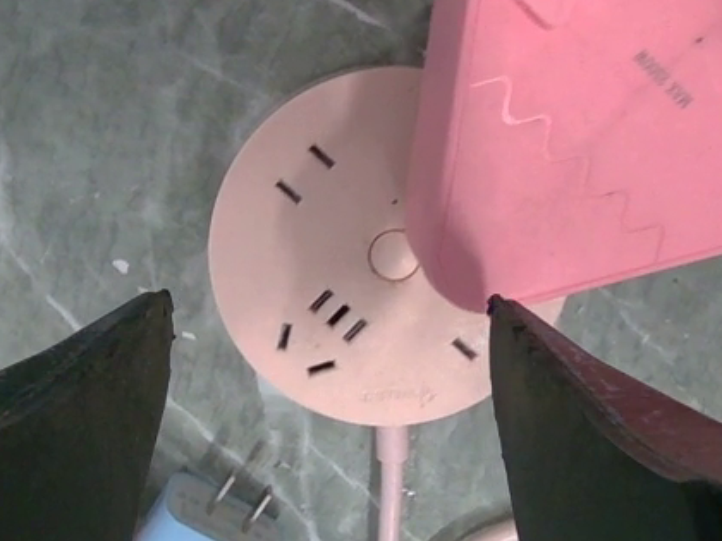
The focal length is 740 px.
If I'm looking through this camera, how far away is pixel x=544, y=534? approximately 0.108 m
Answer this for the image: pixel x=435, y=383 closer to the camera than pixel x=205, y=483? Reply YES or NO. YES
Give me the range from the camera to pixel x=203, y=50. approximately 0.210 m
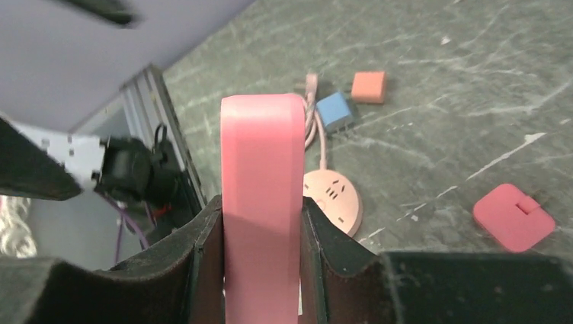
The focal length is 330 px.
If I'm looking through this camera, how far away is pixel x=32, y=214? approximately 0.705 m
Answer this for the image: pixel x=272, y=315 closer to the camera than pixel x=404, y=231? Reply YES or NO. YES
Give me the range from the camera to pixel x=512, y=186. approximately 0.368 m
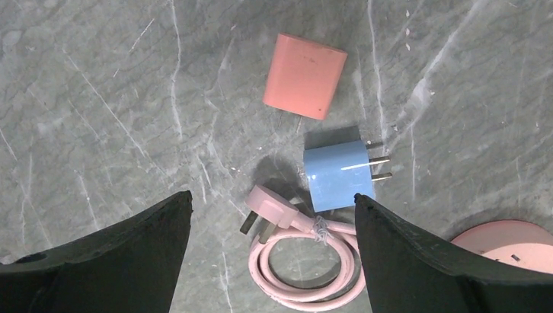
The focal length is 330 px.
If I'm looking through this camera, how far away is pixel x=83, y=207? approximately 0.278 m
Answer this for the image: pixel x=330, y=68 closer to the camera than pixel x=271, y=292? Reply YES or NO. YES
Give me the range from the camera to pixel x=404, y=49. approximately 0.207 m
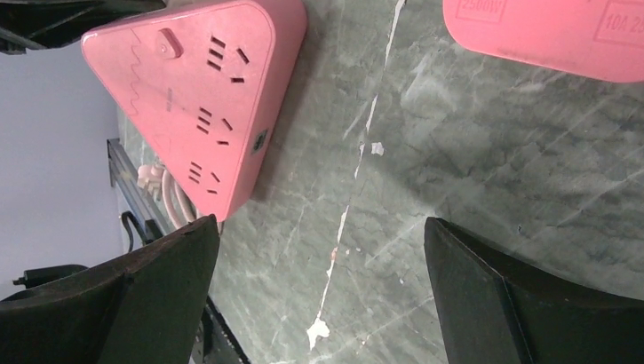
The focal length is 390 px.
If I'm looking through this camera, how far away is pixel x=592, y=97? approximately 0.101 m
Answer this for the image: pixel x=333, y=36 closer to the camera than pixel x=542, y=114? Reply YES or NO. NO
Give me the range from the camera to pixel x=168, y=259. approximately 0.109 m
